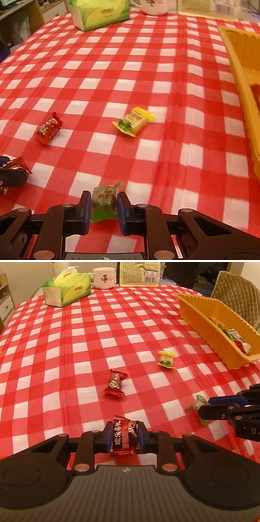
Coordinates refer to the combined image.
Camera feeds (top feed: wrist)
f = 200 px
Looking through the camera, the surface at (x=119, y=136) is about 0.24 metres away.
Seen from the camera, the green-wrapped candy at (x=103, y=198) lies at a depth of 0.14 metres.
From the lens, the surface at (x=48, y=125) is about 0.24 metres away.
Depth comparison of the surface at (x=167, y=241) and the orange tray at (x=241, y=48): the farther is the orange tray at (x=241, y=48).
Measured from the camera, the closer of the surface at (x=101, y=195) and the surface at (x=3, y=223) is the surface at (x=3, y=223).
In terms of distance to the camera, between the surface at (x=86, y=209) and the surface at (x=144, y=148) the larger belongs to the surface at (x=144, y=148).
